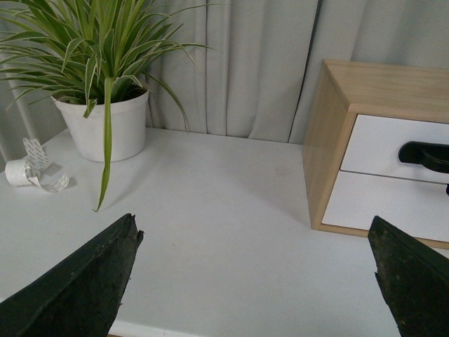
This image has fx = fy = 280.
### Would a 12 centimeters advance of the TCP along its approach vector fall short of the handle seen at (432, 156)? Write 1 for yes and 0 for no.
1

### Sideways adjustment for the handle seen at (432, 156)?
25.2 centimeters right

